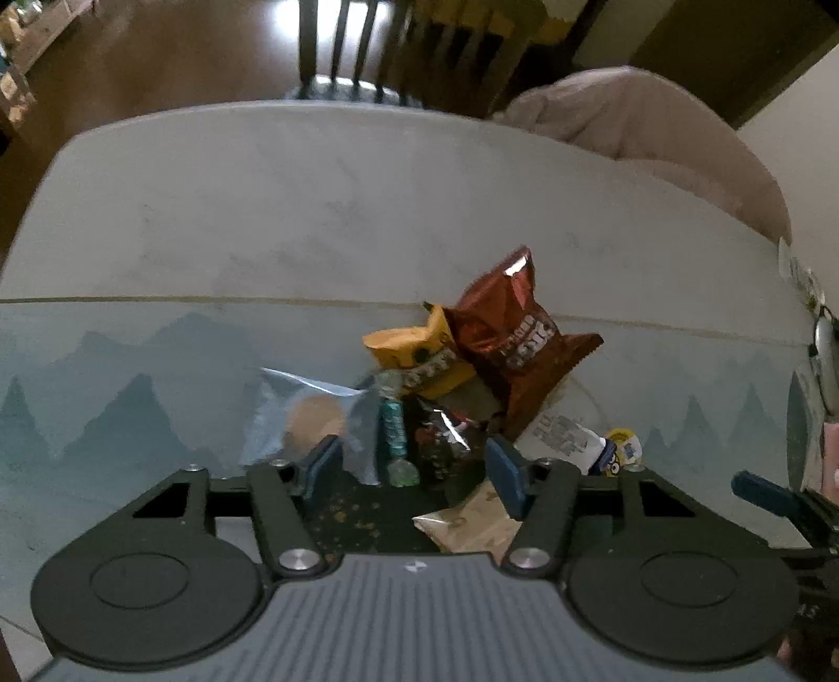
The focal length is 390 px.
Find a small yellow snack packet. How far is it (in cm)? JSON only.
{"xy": [426, 356], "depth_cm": 23.0}
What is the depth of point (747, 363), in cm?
33.1
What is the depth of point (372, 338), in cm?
23.3
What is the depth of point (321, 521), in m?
0.22
